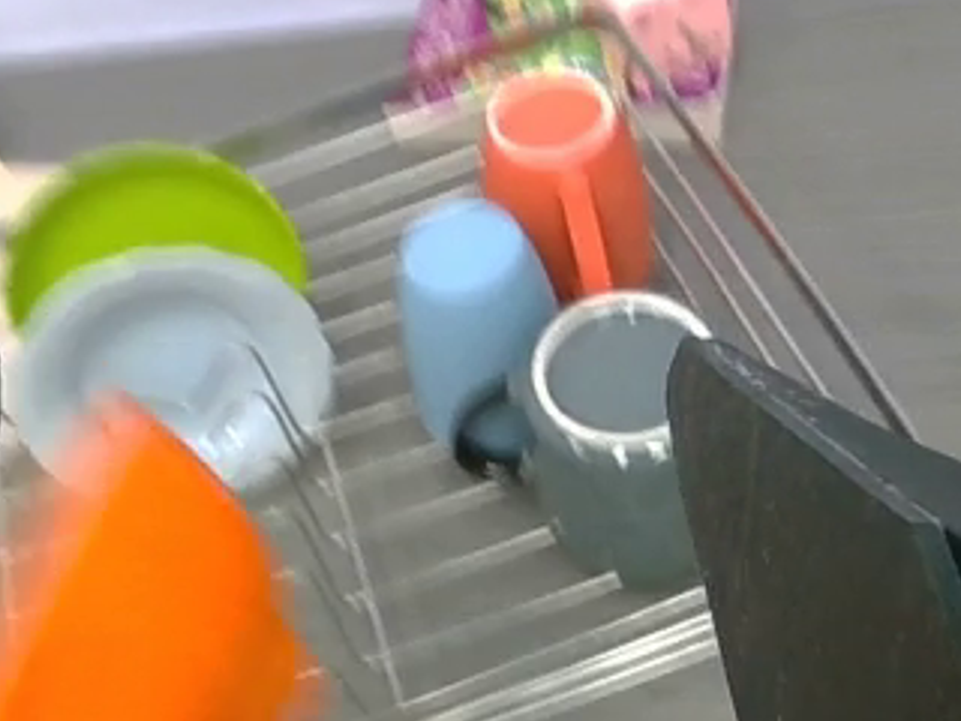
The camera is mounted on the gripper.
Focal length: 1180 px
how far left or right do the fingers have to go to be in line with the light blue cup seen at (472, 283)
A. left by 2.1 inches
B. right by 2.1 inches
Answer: B
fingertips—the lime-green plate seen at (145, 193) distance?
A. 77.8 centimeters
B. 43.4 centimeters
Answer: B
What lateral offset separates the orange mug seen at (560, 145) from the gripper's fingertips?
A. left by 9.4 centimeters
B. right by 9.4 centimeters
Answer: B
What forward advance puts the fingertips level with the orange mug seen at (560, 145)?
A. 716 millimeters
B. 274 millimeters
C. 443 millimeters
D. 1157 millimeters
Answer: B
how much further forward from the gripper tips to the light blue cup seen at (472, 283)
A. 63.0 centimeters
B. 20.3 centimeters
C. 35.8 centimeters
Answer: B
